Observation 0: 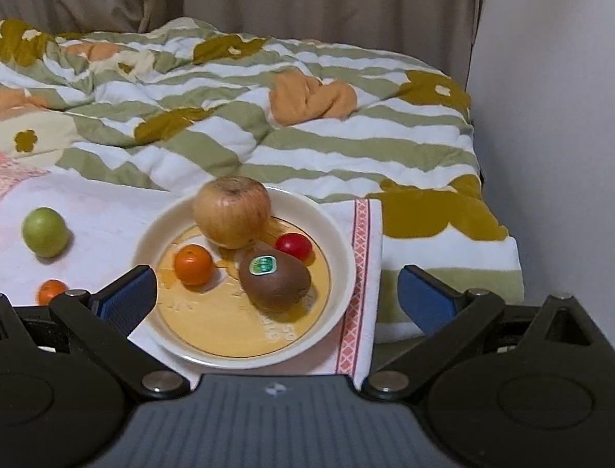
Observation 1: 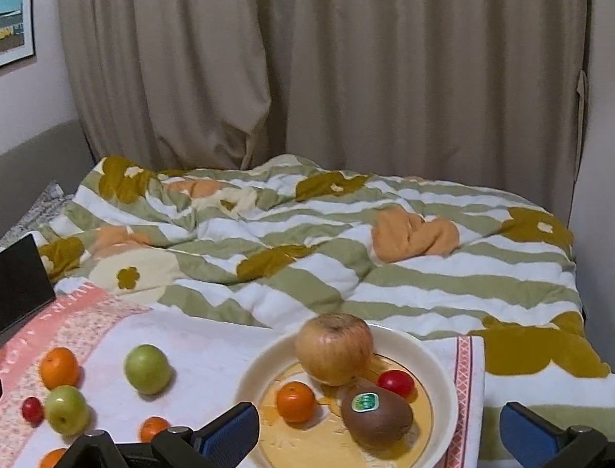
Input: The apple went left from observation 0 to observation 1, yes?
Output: no
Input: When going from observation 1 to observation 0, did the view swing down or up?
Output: down
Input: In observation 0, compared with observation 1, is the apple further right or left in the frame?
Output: left
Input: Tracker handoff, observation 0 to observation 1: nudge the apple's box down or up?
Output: down
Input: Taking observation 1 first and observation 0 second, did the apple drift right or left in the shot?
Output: left
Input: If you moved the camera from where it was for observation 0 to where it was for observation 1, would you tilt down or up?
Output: up
